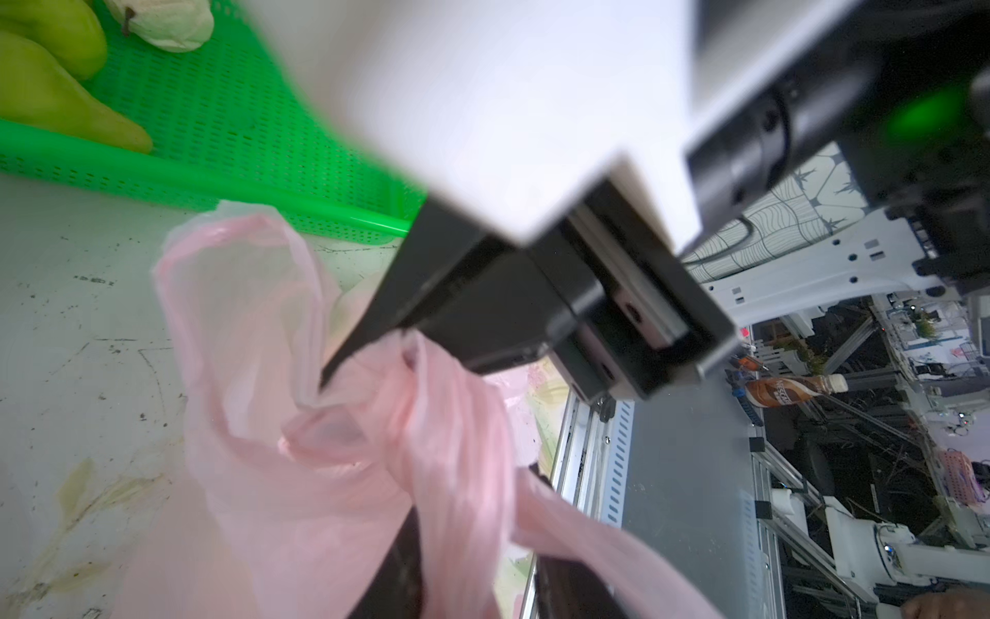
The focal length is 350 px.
Q: Tell me how far the end effector's fingertips are from the green basket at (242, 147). Give it in inches.
A: That's about 14.8 inches.
